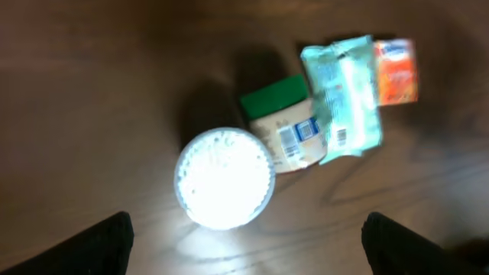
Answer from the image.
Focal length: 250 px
Query: Would cropping away the left half of the photo leave the small orange tissue packet located at x=396, y=72 in it?
Result: Yes.
Query: If the camera pans steadily, which direction, left or right, keeps the small orange tissue packet located at x=396, y=72 in view the longest?
Result: Right.
Query: Would an arrow drawn from the gripper pointing toward the pale teal foil packet located at x=341, y=96 aim to the right or left?
Result: Right.
Query: If the gripper shifted slightly right, as seen from its camera, would its distance to the pale teal foil packet located at x=341, y=96 become smaller or larger?
Result: Smaller.
Query: If the gripper ignored the item closer to the image's top edge, which of the small orange tissue packet located at x=396, y=72 or the green-lidded plastic jar located at x=286, y=125 would it pick?
Result: The green-lidded plastic jar.
